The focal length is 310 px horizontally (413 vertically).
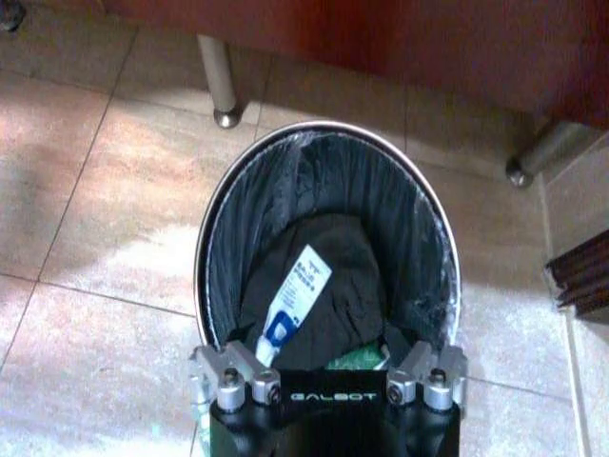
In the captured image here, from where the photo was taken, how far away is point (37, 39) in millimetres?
651

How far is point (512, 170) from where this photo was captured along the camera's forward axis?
0.623 meters

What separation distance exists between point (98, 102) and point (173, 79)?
0.150 m

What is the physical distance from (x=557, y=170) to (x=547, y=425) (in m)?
0.356

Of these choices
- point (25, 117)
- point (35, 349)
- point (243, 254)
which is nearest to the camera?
point (243, 254)

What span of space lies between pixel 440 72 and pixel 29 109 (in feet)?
2.456

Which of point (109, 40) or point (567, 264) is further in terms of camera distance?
point (109, 40)

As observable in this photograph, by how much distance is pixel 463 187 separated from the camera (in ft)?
2.030

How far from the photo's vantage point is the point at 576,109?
0.423 metres

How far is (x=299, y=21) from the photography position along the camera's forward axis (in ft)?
1.305

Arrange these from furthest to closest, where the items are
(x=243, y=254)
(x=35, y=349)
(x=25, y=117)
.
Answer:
(x=25, y=117) → (x=35, y=349) → (x=243, y=254)

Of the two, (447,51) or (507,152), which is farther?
(507,152)

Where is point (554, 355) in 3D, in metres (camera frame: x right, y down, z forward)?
(0.425, 0.157, 0.529)

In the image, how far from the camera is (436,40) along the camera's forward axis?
0.385m

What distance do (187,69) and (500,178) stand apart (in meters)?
0.675

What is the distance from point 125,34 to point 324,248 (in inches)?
23.45

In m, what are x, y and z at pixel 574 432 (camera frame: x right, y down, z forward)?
(0.428, 0.239, 0.494)

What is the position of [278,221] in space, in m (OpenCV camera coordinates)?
(-0.040, -0.013, 0.418)

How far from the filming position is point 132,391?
47.3cm

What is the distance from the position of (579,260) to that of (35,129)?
100.1 cm

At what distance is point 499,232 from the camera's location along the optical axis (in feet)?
1.946

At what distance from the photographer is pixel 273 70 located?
0.668 metres

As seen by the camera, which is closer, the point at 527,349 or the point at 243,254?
the point at 243,254
